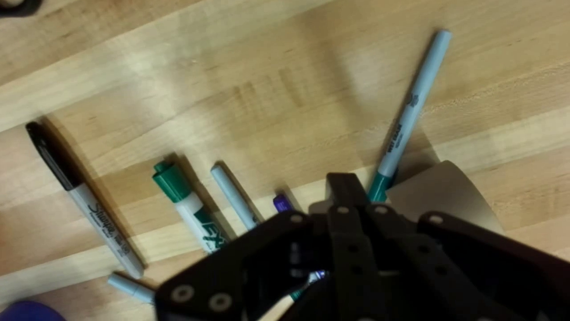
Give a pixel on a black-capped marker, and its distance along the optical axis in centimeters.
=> (84, 196), 23 cm
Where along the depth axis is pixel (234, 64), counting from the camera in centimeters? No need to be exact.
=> 21 cm.
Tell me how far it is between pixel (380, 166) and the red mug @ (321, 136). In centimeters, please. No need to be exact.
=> No red mug visible.
